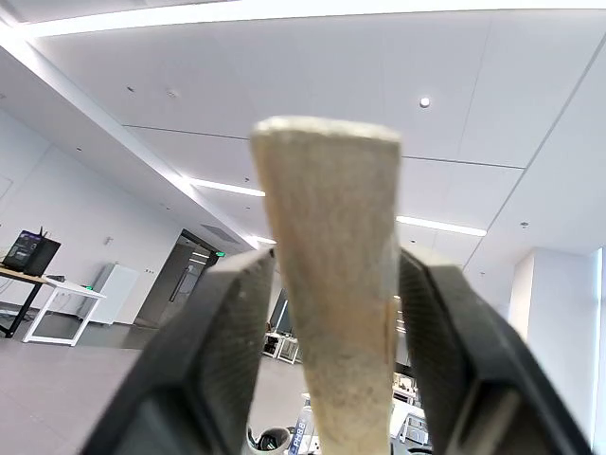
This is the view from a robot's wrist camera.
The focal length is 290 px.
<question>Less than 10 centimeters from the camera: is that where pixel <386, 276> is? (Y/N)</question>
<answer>Y</answer>
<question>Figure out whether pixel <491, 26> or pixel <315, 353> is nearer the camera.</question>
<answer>Pixel <315, 353></answer>
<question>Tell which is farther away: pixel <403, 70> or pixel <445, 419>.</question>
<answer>Pixel <403, 70></answer>
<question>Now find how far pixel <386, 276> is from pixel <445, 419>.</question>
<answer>Around 3.4 centimeters</answer>
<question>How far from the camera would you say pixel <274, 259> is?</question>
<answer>Around 9.3 centimeters</answer>
